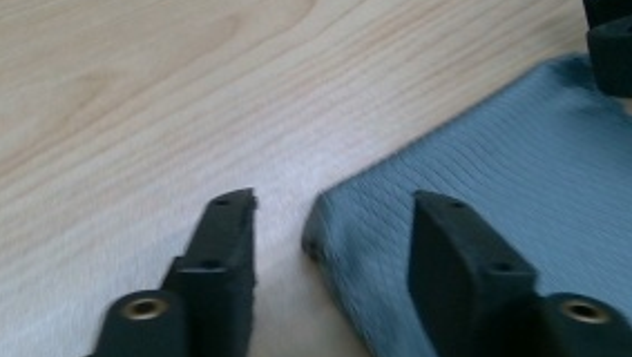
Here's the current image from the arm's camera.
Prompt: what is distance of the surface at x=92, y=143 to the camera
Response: Approximately 13.0cm

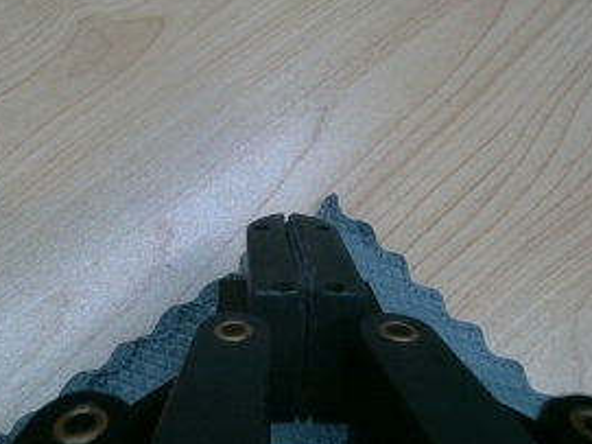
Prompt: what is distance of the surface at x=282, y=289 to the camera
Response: Approximately 8.4cm

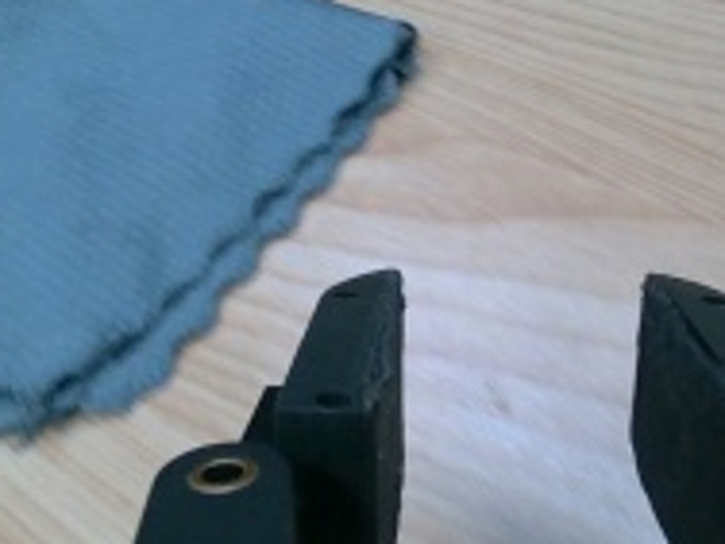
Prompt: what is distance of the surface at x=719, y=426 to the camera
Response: Approximately 7.1cm

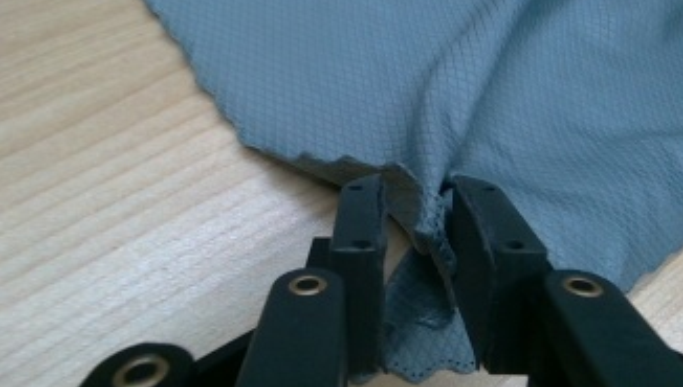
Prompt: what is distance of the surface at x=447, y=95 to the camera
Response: Approximately 13.0cm

